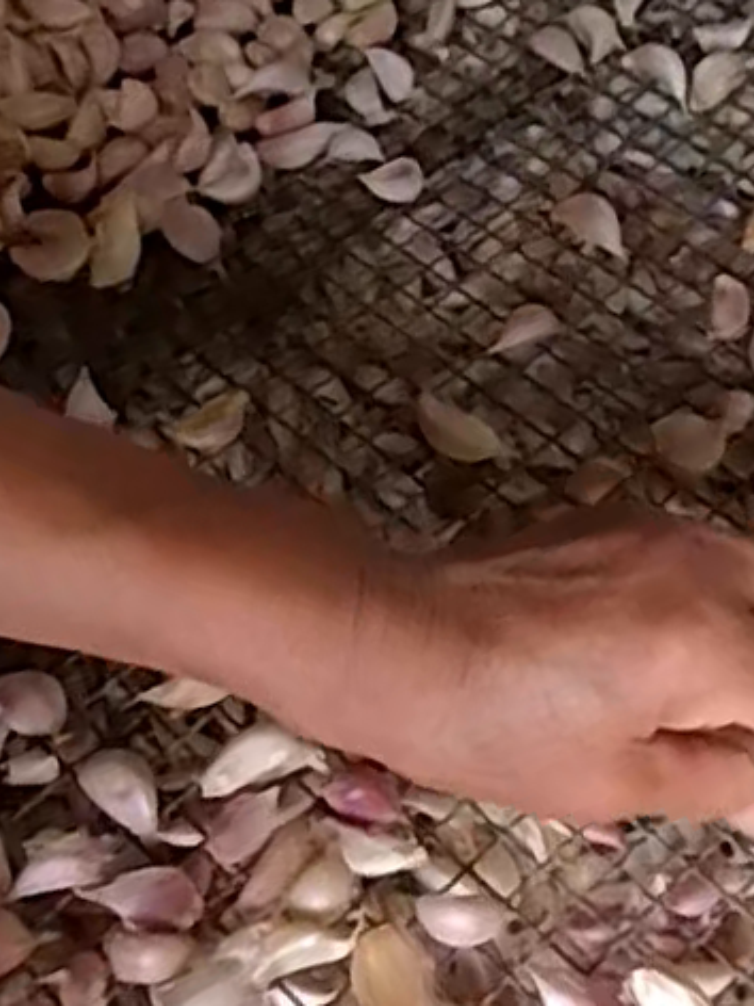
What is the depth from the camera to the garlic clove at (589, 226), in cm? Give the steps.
Edge pixels: (564, 198), (626, 257)
True size across the view ≈ 3.0 cm
Size in the image = sqrt((626 - 564)^2 + (257 - 198)^2) = 86 px
Focal length ≈ 1240 px
Distance = focal length * true size / size in the image = 1240 * 3.0 / 86 = 43.3 cm
